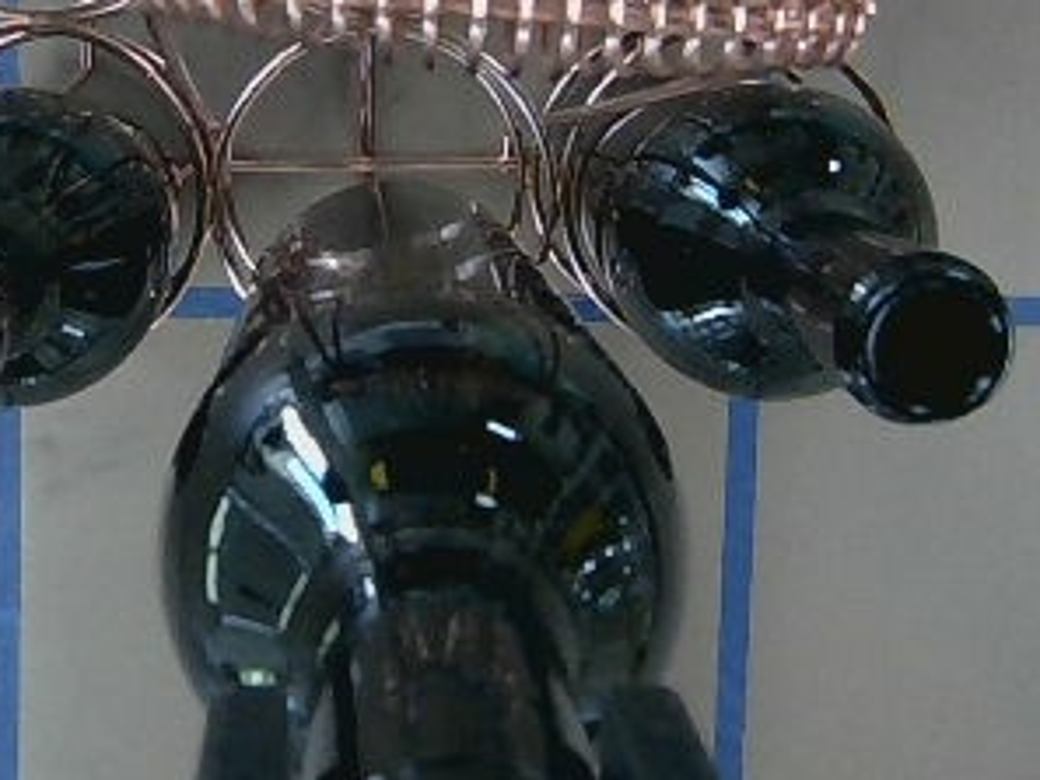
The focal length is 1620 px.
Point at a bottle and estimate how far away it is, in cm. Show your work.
Pixel: (754, 225)
Edges: (764, 395), (813, 88)
Span in pixels = √((813 − 764)² + (395 − 88)²) = 311 px
Actual span ≈ 6.9 cm
Depth = focal length × actual span ÷ span in pixels = 1620 × 6.9 ÷ 311 = 35.9 cm
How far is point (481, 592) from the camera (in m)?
0.172
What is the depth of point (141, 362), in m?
0.522
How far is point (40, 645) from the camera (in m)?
0.529
